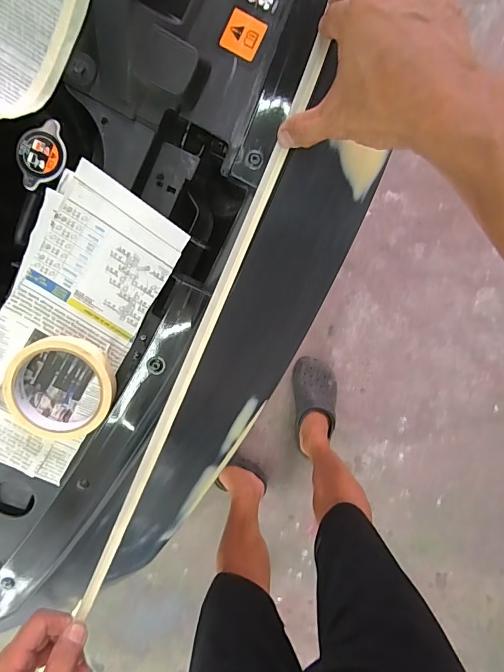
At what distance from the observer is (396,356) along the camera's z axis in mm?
1098

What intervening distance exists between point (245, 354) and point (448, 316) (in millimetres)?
852

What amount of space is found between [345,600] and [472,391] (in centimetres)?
77.2

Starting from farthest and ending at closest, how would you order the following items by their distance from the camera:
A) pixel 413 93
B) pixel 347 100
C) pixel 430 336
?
pixel 430 336
pixel 347 100
pixel 413 93

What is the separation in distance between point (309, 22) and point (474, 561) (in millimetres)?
1350

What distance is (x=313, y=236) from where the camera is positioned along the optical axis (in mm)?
398

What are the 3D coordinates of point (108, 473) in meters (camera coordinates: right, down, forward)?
(-0.141, 0.135, 0.401)

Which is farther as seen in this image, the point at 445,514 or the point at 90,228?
the point at 445,514

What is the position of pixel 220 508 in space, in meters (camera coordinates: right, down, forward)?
(-0.089, 0.490, 1.155)

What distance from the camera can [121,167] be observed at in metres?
0.362

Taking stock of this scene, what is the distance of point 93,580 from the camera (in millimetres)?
390

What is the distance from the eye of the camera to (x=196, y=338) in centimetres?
36.8

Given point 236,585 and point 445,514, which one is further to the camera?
point 445,514

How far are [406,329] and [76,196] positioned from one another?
937 millimetres

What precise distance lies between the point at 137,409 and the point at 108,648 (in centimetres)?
125.7

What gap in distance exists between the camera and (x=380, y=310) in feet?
3.559

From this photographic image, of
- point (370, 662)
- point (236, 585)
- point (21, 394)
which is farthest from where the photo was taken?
point (236, 585)

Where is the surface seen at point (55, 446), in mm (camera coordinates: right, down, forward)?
(-195, 109, 403)

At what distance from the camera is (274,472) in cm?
115.2

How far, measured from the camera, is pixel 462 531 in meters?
1.144

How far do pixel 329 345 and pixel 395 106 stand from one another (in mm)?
869

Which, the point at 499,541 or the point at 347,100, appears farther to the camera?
the point at 499,541

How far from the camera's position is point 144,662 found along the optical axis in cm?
124.4
